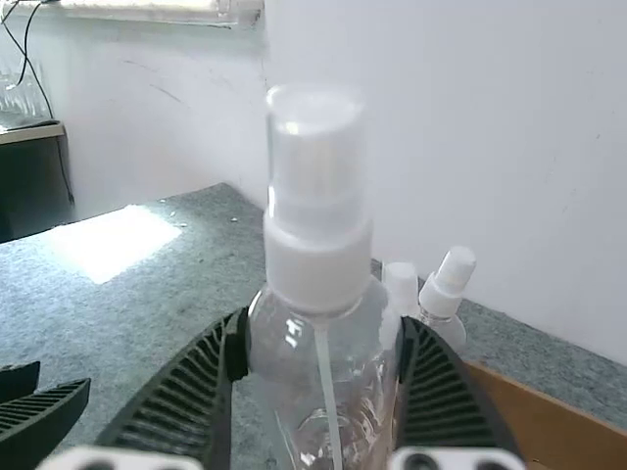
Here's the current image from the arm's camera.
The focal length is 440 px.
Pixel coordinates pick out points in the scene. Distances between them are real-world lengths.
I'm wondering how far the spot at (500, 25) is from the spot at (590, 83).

8.6 centimeters

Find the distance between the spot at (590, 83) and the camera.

33.3 centimeters

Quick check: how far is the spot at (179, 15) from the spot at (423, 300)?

51.0 centimeters

